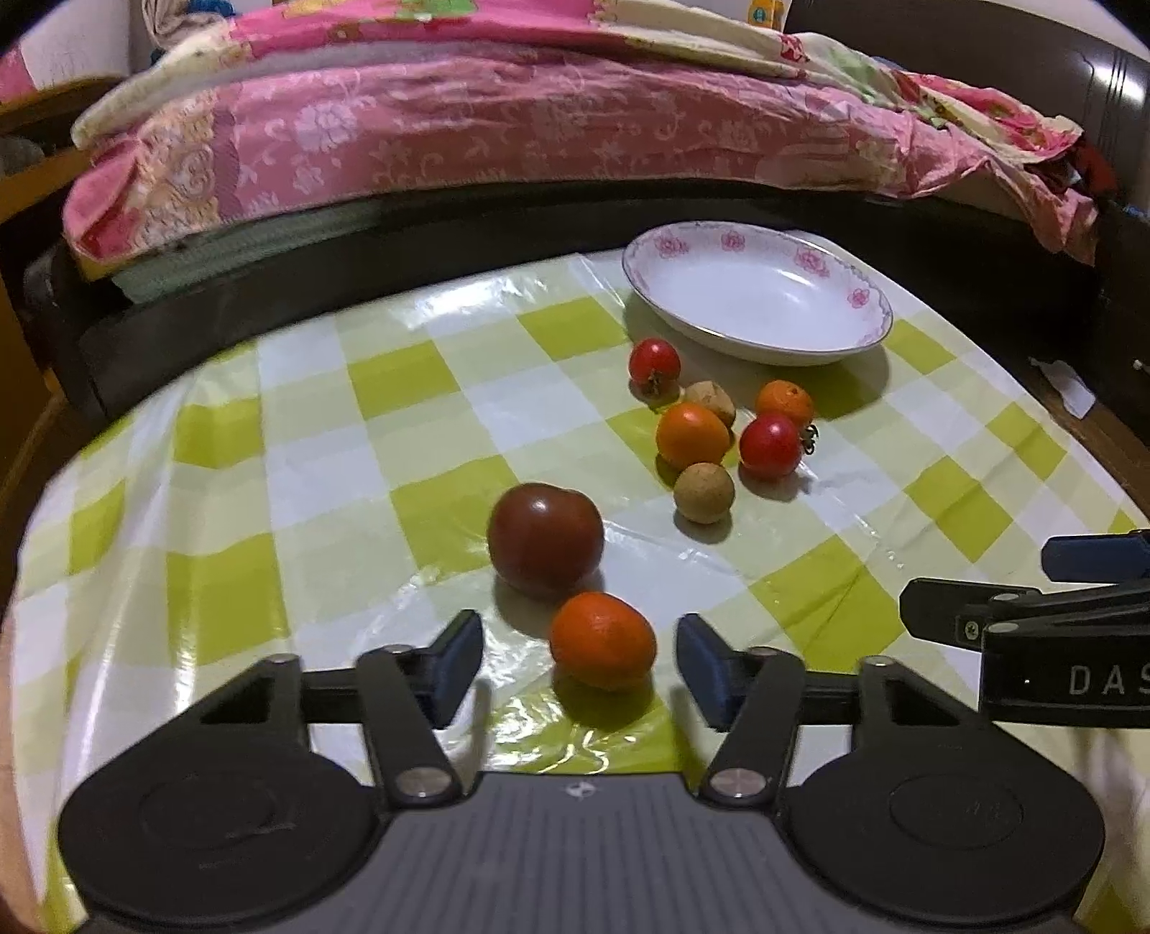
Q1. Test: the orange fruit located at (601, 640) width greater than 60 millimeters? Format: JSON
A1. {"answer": false}

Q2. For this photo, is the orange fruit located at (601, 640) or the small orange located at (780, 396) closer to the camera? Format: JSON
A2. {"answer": "orange fruit"}

